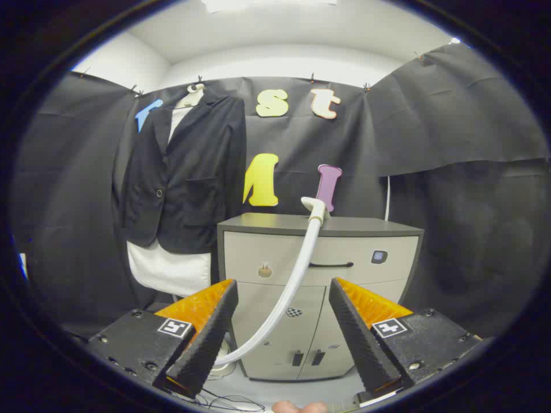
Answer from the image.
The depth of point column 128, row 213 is 45.4 cm.
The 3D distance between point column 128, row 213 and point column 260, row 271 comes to 45.3 cm.
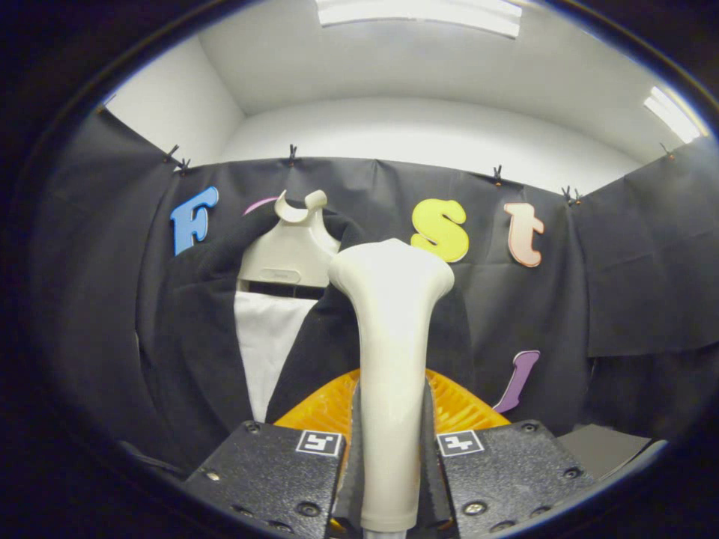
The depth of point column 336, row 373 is 16.9 cm.
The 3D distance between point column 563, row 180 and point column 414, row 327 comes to 111.8 cm.
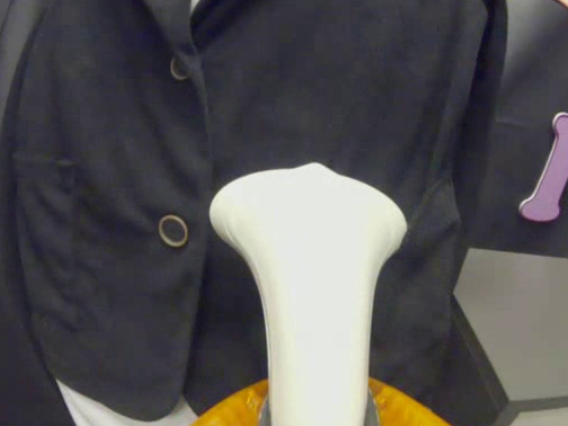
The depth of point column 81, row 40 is 20.8 cm.
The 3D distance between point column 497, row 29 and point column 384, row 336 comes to 26.1 cm.
